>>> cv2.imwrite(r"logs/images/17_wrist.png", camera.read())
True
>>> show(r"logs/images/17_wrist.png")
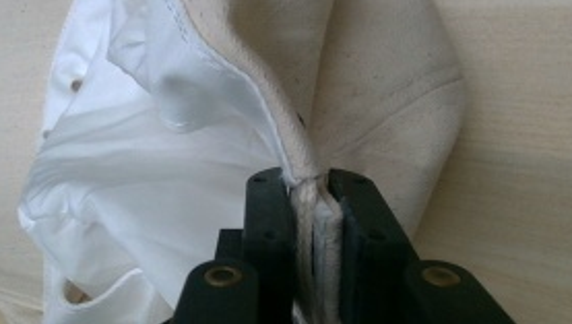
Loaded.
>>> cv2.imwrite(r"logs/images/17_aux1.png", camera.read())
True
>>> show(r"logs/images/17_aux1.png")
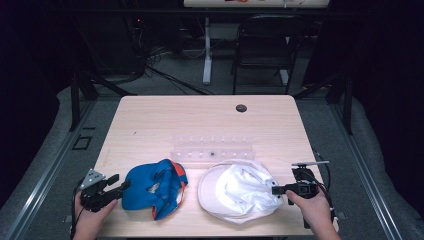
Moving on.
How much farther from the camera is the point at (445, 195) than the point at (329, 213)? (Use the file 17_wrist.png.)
5.2 centimetres
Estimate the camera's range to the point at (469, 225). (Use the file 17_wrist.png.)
14.0 centimetres
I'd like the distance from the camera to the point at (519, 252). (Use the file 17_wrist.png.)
13.3 centimetres
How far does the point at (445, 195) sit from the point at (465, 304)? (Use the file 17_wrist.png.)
7.9 centimetres
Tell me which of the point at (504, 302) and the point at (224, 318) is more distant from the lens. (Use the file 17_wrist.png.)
The point at (504, 302)
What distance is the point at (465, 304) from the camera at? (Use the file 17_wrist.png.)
6.4 centimetres
